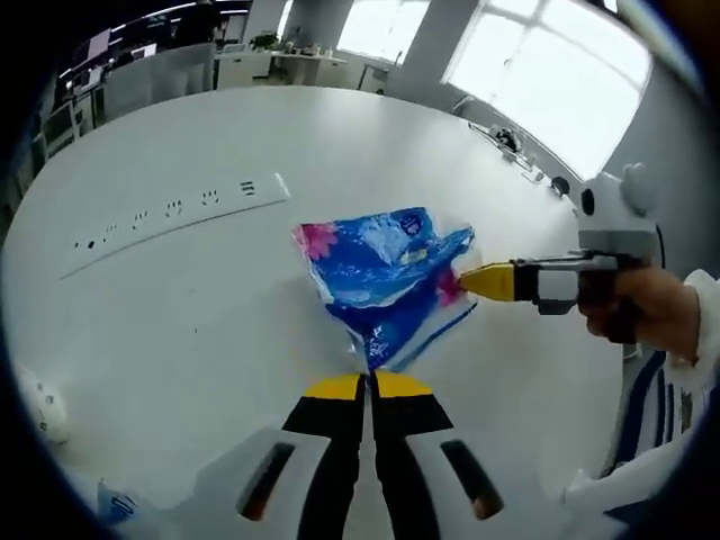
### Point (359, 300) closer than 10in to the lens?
Yes.

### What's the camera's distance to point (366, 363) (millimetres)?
The camera is separated from point (366, 363) by 123mm.

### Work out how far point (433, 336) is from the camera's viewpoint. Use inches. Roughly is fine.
The range from the camera to point (433, 336) is 7in.

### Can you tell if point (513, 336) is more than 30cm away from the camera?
No.

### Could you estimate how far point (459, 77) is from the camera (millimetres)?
Point (459, 77) lies at roughly 1637mm from the camera.

